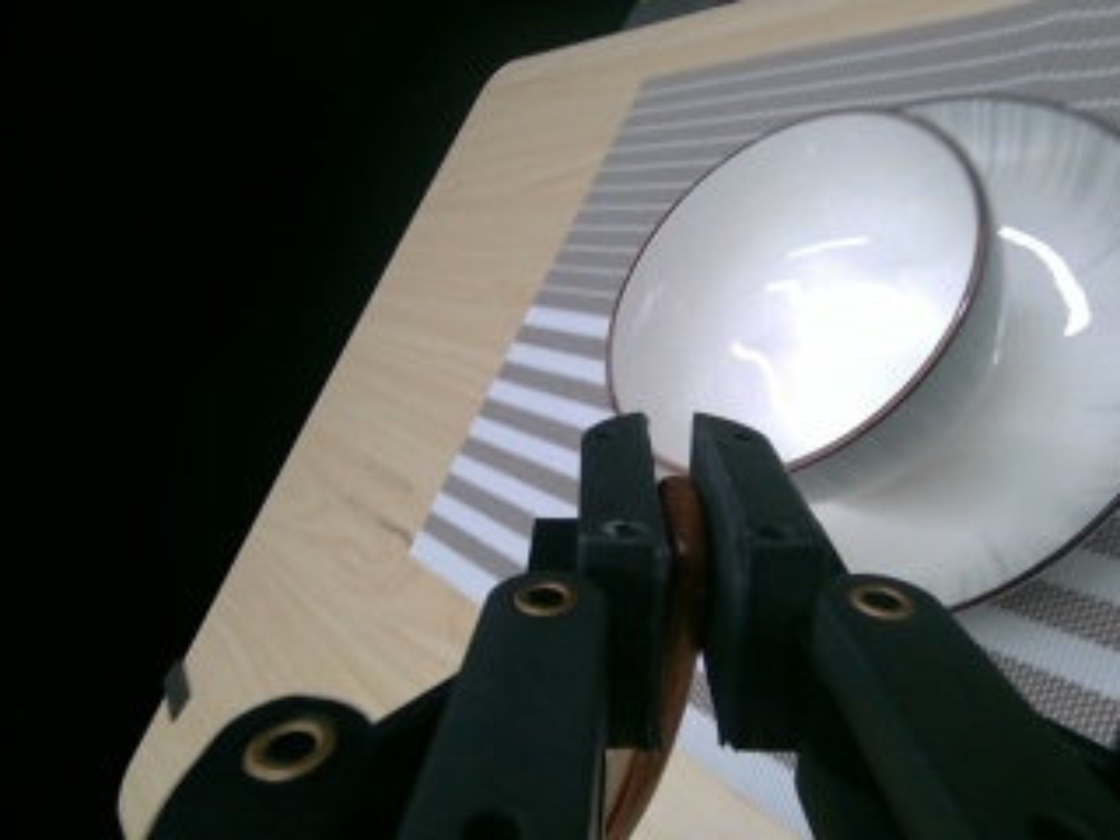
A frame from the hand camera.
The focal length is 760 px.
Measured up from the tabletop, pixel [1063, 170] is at 20 millimeters.
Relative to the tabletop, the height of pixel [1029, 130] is 26 millimeters.
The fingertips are 150 millimeters off the tabletop.
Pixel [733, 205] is 66 millimeters above the tabletop.
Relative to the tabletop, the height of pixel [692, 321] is 59 millimeters.
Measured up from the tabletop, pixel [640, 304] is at 70 millimeters.
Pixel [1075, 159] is 23 millimeters above the tabletop.
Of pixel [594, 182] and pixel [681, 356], pixel [594, 182] is lower.
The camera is 232 millimeters above the tabletop.
